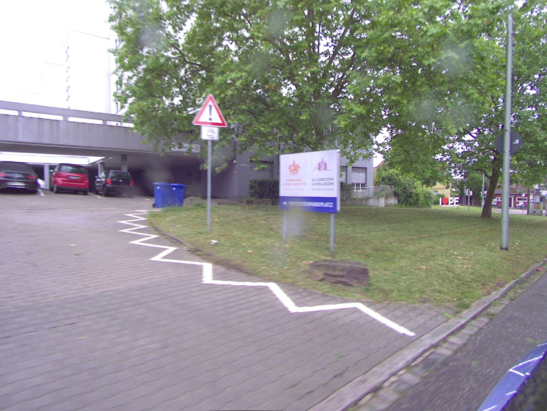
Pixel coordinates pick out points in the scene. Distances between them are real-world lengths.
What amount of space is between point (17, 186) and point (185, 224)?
1056 centimetres

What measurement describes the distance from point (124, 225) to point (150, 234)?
4.47 ft

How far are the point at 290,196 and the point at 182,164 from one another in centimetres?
2646

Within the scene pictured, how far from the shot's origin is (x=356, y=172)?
109 feet

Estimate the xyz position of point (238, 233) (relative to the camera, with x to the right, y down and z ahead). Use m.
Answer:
(-0.88, 0.66, 8.29)

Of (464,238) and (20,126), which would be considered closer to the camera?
(464,238)

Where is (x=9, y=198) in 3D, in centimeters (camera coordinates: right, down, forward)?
(-1105, -30, 1341)

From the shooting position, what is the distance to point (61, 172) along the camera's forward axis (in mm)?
16505

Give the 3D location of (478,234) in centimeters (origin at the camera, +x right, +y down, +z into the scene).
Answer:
(726, 100, 1271)

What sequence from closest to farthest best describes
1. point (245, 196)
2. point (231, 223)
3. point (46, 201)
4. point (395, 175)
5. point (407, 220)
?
point (231, 223) → point (46, 201) → point (407, 220) → point (245, 196) → point (395, 175)

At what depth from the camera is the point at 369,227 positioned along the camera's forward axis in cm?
1176

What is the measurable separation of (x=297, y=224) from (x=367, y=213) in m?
6.53

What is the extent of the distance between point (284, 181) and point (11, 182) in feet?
44.7

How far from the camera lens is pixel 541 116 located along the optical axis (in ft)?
53.8

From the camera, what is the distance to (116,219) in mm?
9784

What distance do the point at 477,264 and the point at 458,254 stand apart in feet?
3.08

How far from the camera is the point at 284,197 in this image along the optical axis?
7706 mm

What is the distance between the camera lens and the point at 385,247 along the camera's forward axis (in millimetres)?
8475

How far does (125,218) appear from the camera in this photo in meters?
10.1

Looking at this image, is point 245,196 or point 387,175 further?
point 387,175

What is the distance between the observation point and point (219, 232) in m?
8.36

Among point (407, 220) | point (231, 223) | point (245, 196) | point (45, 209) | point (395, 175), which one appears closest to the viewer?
point (231, 223)

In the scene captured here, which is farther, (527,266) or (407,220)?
(407,220)
